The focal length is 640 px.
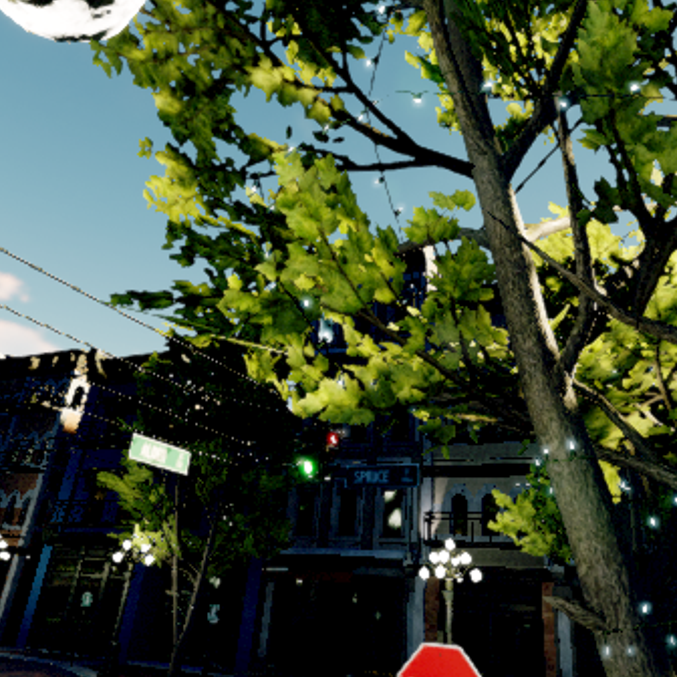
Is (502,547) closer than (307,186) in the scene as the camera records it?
No

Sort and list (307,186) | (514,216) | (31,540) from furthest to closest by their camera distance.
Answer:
(31,540), (514,216), (307,186)

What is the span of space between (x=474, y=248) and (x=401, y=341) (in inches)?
20.4

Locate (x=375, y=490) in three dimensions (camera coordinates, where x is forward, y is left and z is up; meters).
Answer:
(21.84, -1.30, -4.79)

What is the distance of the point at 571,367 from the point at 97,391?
29.2m

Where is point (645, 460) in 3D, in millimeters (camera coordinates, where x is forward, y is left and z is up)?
(2722, -1293, -494)

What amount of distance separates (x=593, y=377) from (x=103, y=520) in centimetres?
2621

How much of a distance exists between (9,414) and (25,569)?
7139 mm

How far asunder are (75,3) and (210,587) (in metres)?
25.6

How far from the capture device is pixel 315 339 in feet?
82.7

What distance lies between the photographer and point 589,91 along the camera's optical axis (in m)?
1.97

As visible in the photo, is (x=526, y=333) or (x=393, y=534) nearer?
(x=526, y=333)

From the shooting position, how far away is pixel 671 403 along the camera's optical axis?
336 cm

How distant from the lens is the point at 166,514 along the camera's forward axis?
19.8 m

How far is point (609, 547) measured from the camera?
2.53m

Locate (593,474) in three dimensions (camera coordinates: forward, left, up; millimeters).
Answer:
(2647, -1038, -532)

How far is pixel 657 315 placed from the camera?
159 inches

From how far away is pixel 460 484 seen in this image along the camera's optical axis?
808 inches

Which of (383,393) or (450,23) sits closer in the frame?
(383,393)

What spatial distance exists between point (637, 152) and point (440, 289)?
105cm

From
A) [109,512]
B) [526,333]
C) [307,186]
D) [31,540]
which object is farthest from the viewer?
[31,540]

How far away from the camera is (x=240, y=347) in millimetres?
22234

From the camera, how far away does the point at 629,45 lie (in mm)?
1795
